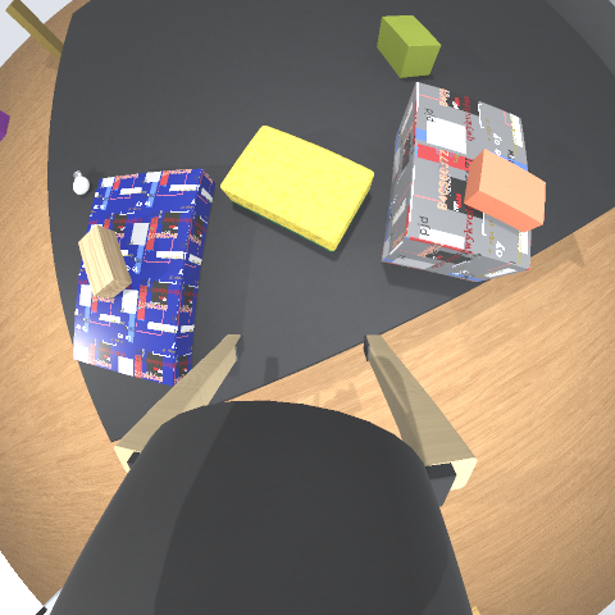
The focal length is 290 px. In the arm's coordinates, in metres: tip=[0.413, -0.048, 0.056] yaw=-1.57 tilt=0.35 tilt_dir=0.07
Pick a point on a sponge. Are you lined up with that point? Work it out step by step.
Sponge: at (299, 186)
Where the gripper would land: (311, 332)
Gap right in the image ≈ -0.009 m
Gap up in the image ≈ 0.122 m
Image right, in the arm's axes = (cos(yaw), sin(yaw)) = (cos(-1.57), sin(-1.57)) = (0.001, -1.000)
Image up, in the arm's axes = (-sin(yaw), cos(yaw)) = (1.000, 0.001)
Move = gap right · image right + gap up · image up = -0.009 · (0.001, -1.000) + 0.122 · (1.000, 0.001) = (0.122, 0.009) m
Goal = tip + move = (0.413, -0.048) + (0.122, 0.009) = (0.535, -0.039) m
Length of the move = √(0.122² + 0.009²) = 0.122 m
Lined up (within 0.02 m)? 0.122 ≥ 0.02, so no
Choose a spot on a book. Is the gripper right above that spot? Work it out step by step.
Book: at (156, 270)
Where the gripper would land: (311, 332)
Gap right in the image ≈ -0.138 m
Gap up in the image ≈ 0.054 m
Image right, in the arm's axes = (cos(yaw), sin(yaw)) = (cos(-1.57), sin(-1.57)) = (0.001, -1.000)
Image up, in the arm's axes = (-sin(yaw), cos(yaw)) = (1.000, 0.001)
Move = gap right · image right + gap up · image up = -0.138 · (0.001, -1.000) + 0.054 · (1.000, 0.001) = (0.054, 0.138) m
Goal = tip + move = (0.413, -0.048) + (0.054, 0.138) = (0.467, 0.090) m
Length of the move = √(0.054² + 0.138²) = 0.148 m
Lined up (within 0.02 m)? 0.148 ≥ 0.02, so no
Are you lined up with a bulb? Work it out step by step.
Bulb: at (80, 183)
Where the gripper would land: (311, 332)
Gap right in the image ≈ -0.290 m
Gap up in the image ≈ 0.175 m
Image right, in the arm's axes = (cos(yaw), sin(yaw)) = (cos(-1.57), sin(-1.57)) = (0.001, -1.000)
Image up, in the arm's axes = (-sin(yaw), cos(yaw)) = (1.000, 0.001)
Move = gap right · image right + gap up · image up = -0.290 · (0.001, -1.000) + 0.175 · (1.000, 0.001) = (0.175, 0.290) m
Goal = tip + move = (0.413, -0.048) + (0.175, 0.290) = (0.588, 0.242) m
Length of the move = √(0.175² + 0.290²) = 0.339 m
Lined up (within 0.02 m)? 0.339 ≥ 0.02, so no
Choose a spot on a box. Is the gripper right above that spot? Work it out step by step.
Box: at (442, 188)
Where the gripper would land: (311, 332)
Gap right in the image ≈ 0.092 m
Gap up in the image ≈ 0.100 m
Image right, in the arm's axes = (cos(yaw), sin(yaw)) = (cos(-1.57), sin(-1.57)) = (0.001, -1.000)
Image up, in the arm's axes = (-sin(yaw), cos(yaw)) = (1.000, 0.001)
Move = gap right · image right + gap up · image up = 0.092 · (0.001, -1.000) + 0.100 · (1.000, 0.001) = (0.100, -0.092) m
Goal = tip + move = (0.413, -0.048) + (0.100, -0.092) = (0.513, -0.140) m
Length of the move = √(0.100² + (-0.092)²) = 0.136 m
Lined up (within 0.02 m)? 0.136 ≥ 0.02, so no
